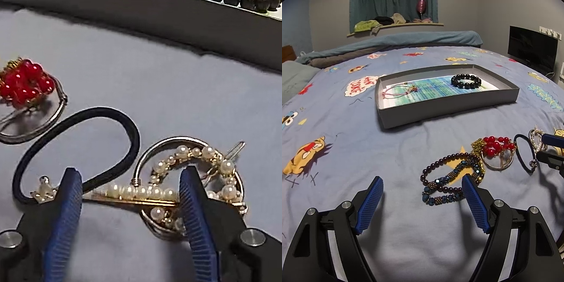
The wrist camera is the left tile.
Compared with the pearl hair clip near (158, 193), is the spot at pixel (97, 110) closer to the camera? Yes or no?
no
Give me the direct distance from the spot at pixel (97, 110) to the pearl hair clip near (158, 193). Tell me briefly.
I get 2.1 inches.
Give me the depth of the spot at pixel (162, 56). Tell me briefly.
It's 8.0 inches away.
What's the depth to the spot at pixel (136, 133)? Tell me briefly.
Its depth is about 6.0 inches.
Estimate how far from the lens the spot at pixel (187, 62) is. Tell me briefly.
I'd say 7.9 inches.
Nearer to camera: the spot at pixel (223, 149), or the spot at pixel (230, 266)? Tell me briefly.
The spot at pixel (230, 266) is the nearer one.
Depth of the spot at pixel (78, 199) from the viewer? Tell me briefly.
Roughly 4.6 inches from the viewpoint.
